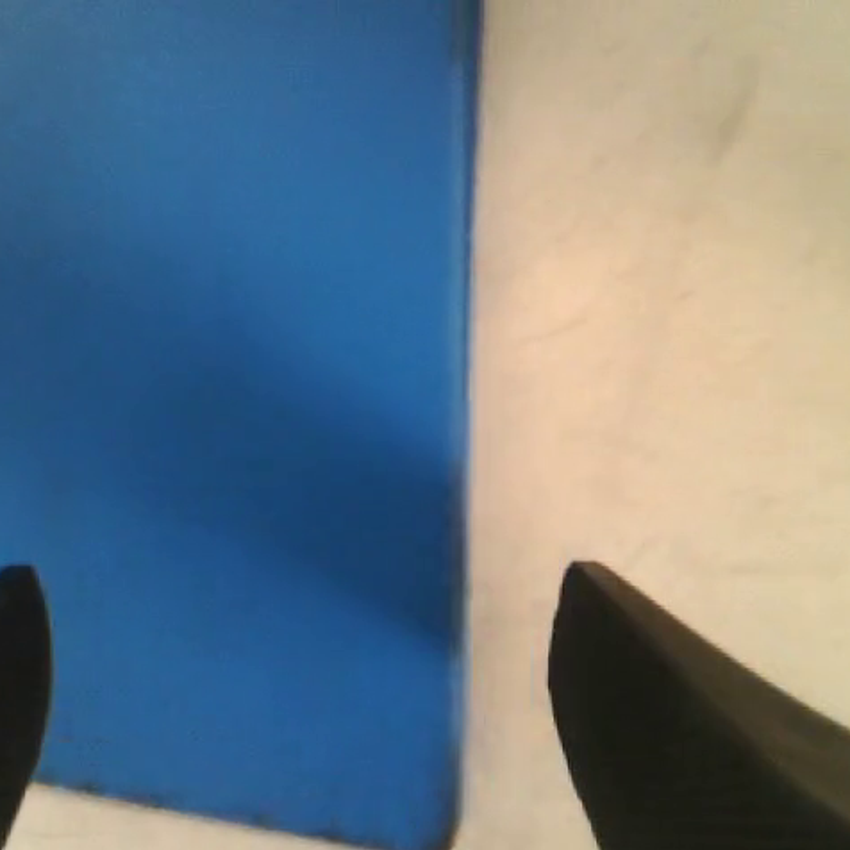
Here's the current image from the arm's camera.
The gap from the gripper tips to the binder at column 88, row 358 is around 8.0 cm.
